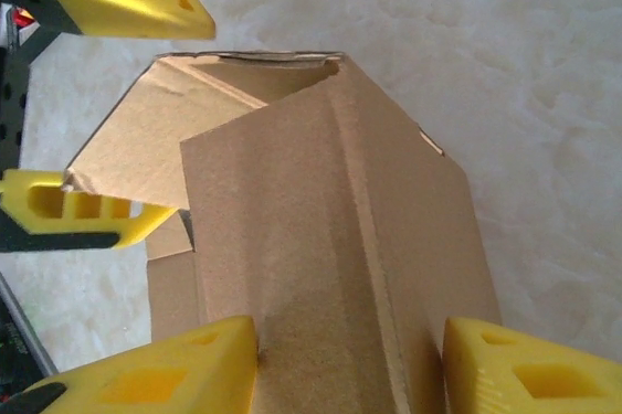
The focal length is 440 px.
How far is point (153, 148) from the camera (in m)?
0.130
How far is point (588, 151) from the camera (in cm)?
19.7
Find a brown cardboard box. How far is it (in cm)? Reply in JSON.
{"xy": [334, 233], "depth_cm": 8.3}
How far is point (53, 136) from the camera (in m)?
0.439
